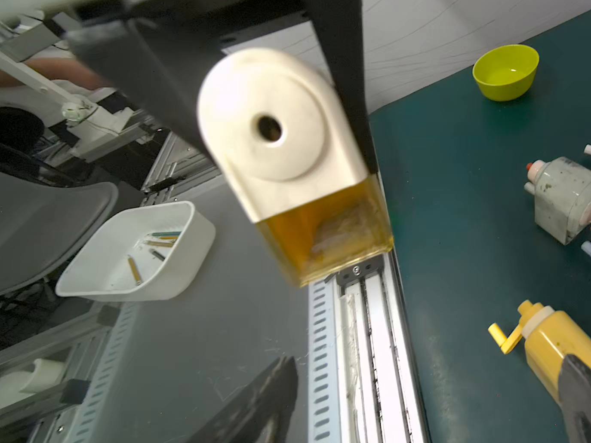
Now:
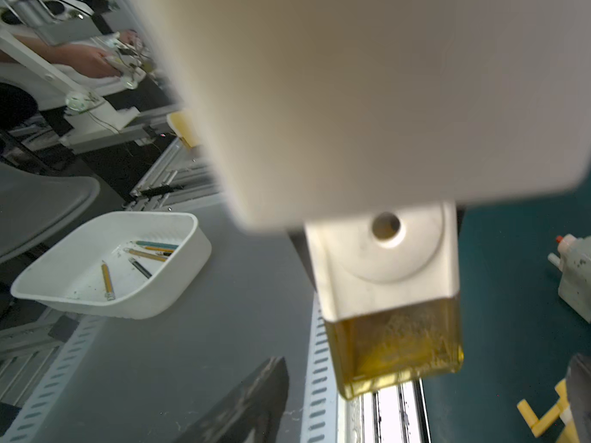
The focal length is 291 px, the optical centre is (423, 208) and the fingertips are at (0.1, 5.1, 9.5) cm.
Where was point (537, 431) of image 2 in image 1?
[505, 348]
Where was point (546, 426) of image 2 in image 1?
[512, 343]
